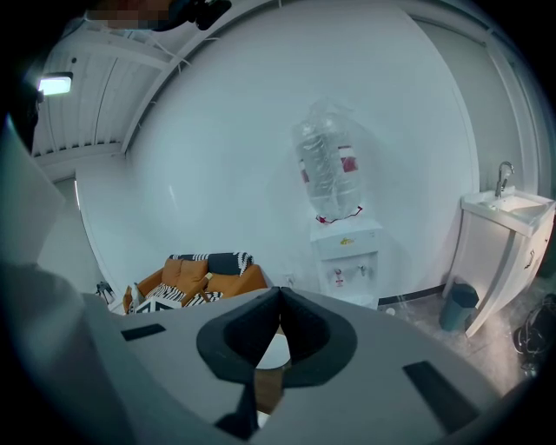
Estimate how far from the lens the surface at [343, 241] is. Use millimetres. A rough figure will do. Reply in plain English.
Answer:
From the look of it, the surface at [343, 241] is 483mm from the camera.
Say how far the surface at [180, 259] is from the surface at [272, 199]. Use millimetres. A rough figure will do. Reply in plain English.
Answer:
The 3D distance between the surface at [180, 259] and the surface at [272, 199] comes to 1493mm.
What's the camera depth reading for the surface at [187, 200]? Use millimetres. A rough figure will do. Reply in plain English.
Answer:
The distance from the camera to the surface at [187, 200] is 1137mm.
